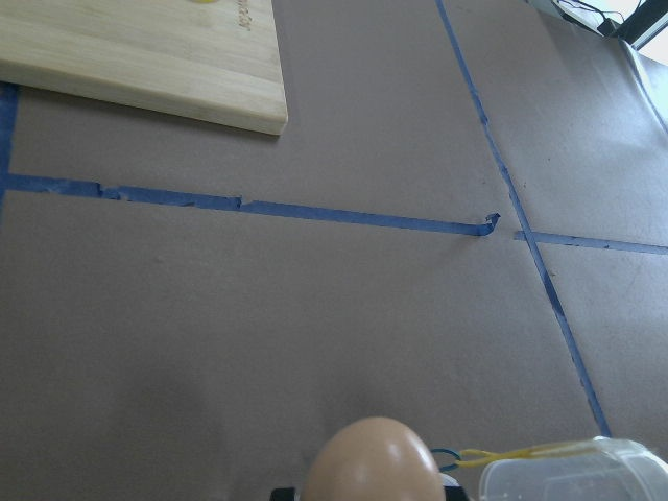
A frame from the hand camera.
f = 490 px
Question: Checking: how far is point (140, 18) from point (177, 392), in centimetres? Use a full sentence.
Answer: The distance from point (140, 18) to point (177, 392) is 24.9 centimetres.

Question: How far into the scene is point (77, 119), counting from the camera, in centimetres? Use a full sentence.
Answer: From the lens, point (77, 119) is about 28.6 centimetres away.

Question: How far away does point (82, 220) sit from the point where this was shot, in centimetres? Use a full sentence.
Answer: In this image, the depth of point (82, 220) is roughly 25.9 centimetres.

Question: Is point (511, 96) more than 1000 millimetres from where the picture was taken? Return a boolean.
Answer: False

